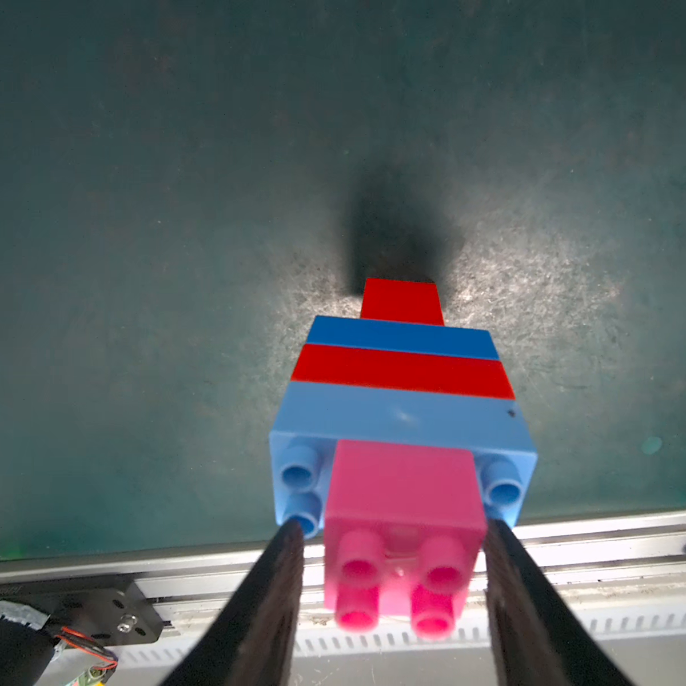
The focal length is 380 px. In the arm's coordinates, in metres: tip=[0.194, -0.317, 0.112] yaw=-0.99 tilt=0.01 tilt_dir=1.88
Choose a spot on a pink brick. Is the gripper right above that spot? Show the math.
Pink brick: at (404, 493)
Where the gripper would land: (393, 552)
Error right in the image ~ 0.002 m
Error up in the image ~ 0.025 m
Image right, in the arm's axes = (cos(yaw), sin(yaw)) = (cos(-0.99), sin(-0.99)) = (0.549, -0.836)
Image up, in the arm's axes = (-sin(yaw), cos(yaw)) = (0.836, 0.549)
Move = error right * image right + error up * image up = 0.002 * (0.549, -0.836) + 0.025 * (0.836, 0.549) = (0.022, 0.012) m
New position = tip + move = (0.194, -0.317) + (0.022, 0.012) = (0.216, -0.305) m
Length of the move = sqrt(0.022**2 + 0.012**2) = 0.025 m
Lined up (within 0.02 m)? 0.025 >= 0.02, so no
